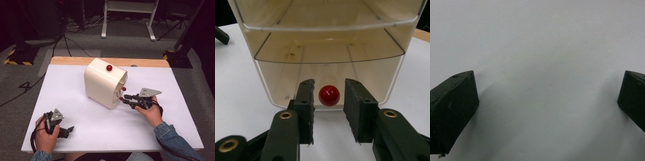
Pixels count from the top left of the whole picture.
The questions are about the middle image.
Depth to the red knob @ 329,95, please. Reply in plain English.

Roughly 0.098 metres from the viewpoint.

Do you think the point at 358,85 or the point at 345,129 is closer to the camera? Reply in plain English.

It's the point at 358,85.

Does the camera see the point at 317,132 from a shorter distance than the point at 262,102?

yes

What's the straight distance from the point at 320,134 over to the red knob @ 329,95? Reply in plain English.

About 0.071 metres apart.

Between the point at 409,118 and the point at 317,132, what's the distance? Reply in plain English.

I'd say 0.103 metres.

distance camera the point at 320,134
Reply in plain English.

The point at 320,134 sits about 0.152 metres away.

